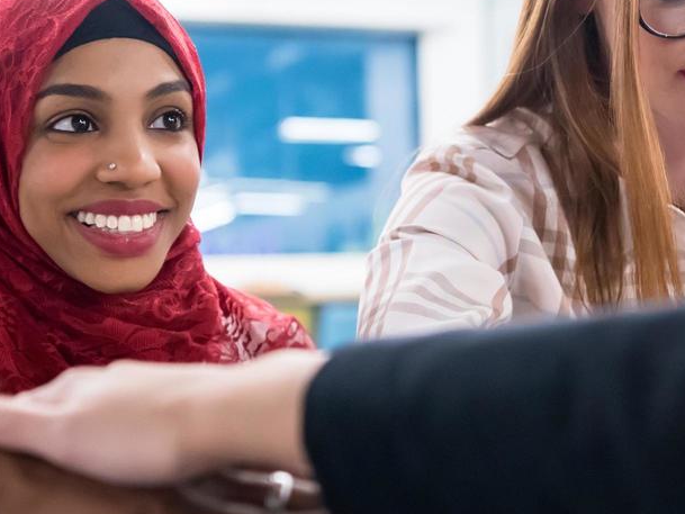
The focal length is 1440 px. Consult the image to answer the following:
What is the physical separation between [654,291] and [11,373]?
830 millimetres

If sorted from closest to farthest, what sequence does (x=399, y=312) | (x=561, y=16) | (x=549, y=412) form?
1. (x=549, y=412)
2. (x=399, y=312)
3. (x=561, y=16)

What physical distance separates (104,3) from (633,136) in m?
0.79

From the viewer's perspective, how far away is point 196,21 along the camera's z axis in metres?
10.9

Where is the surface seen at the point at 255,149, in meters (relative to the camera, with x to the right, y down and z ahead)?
(-0.67, -0.84, 11.28)

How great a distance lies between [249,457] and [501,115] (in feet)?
3.51

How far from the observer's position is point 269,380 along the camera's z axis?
2.89ft

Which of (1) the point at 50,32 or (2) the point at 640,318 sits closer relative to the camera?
(2) the point at 640,318

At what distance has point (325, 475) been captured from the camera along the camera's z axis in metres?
0.81

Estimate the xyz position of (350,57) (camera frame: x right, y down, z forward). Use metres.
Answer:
(0.07, -1.63, 11.85)

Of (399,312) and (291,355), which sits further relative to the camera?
(399,312)

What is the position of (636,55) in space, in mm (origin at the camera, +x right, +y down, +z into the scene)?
(361, -248, 1767)

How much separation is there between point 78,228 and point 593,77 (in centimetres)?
74

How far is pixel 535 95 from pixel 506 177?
0.18 metres

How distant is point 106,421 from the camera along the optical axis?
3.15 feet

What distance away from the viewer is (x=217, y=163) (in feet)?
36.4

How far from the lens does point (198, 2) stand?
10.7 m

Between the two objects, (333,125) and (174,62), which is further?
(333,125)

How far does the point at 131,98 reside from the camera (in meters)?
2.05

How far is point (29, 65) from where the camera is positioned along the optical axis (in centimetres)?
200

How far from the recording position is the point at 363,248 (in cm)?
1184

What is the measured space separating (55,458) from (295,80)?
10673 millimetres

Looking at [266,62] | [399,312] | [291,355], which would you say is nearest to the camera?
[291,355]
